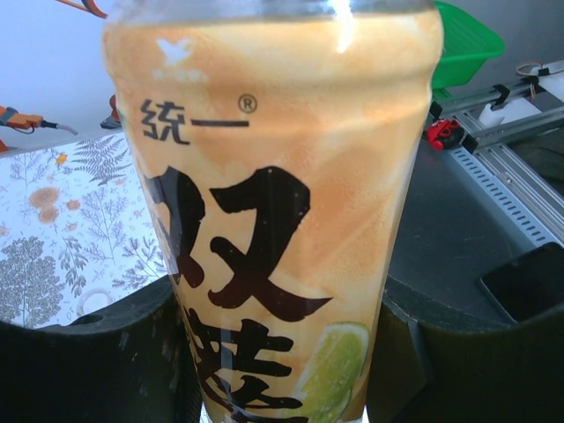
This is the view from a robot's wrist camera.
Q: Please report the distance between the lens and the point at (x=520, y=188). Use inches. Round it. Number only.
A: 25
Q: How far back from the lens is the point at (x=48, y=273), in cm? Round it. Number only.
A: 49
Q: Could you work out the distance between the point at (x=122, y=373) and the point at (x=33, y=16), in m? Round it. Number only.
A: 0.69
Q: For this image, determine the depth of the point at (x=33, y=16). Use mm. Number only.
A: 543
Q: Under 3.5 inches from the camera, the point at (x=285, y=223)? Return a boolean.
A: True
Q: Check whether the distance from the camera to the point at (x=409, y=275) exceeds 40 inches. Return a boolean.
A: False
